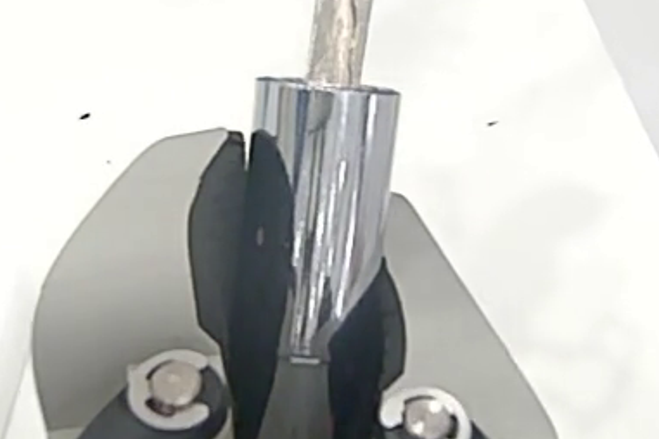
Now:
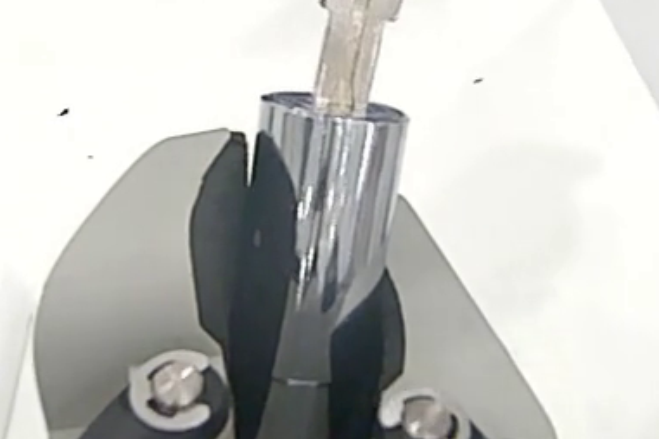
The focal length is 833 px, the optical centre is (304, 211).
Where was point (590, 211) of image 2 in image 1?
[593, 258]
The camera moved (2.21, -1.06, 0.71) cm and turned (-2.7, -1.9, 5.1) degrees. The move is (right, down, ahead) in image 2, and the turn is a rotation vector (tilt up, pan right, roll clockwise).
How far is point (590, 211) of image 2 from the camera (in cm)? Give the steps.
Match in image 1: (593, 258)
Lens distortion: small
Corrected for the turn = (593, 258) rotated by (2.7, 1.9, -5.1) degrees = (625, 192)
Shift in x = 625 - 590 = 35 px
Pixels from centre = 625 - 304 = 321 px
Depth = (focal length × move right - pixels from centre × move ahead) / shift = (833 × 2.21 - 321 × 0.71) / 35 = (1840.93 - 227.91) / 35 = 1613.02 / 35 = 46.1 cm
